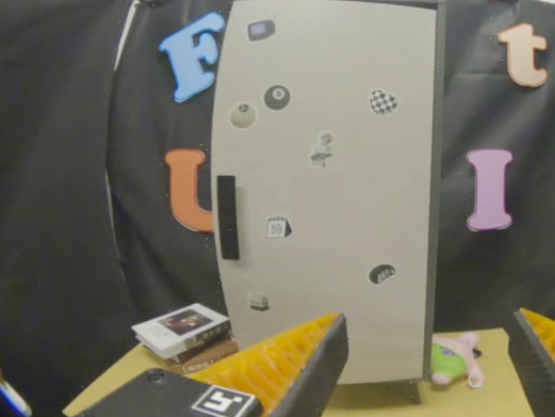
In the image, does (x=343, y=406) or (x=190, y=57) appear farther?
(x=190, y=57)

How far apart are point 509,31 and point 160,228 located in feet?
4.825

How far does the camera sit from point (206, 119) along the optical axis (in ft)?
3.656

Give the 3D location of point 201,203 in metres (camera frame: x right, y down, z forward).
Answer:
(-0.261, -0.016, 1.141)

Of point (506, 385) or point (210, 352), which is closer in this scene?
point (506, 385)

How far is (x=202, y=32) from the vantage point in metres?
1.093

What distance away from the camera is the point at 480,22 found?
2.885ft

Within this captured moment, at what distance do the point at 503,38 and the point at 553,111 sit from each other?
0.351 m

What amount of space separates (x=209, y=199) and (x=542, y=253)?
3.733 ft

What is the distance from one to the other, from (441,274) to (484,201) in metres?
0.317

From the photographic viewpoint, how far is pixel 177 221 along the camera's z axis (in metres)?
1.176

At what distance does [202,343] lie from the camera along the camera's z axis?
2.957ft

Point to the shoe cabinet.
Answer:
[327,191]

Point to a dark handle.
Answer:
(227, 218)

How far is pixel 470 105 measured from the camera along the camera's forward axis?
0.916m

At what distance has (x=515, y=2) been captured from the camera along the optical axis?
80.7 centimetres

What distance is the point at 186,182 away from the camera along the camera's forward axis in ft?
3.774

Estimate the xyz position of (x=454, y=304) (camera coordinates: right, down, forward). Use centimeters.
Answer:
(57.2, 39.4, 102.1)

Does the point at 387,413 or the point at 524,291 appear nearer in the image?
the point at 387,413
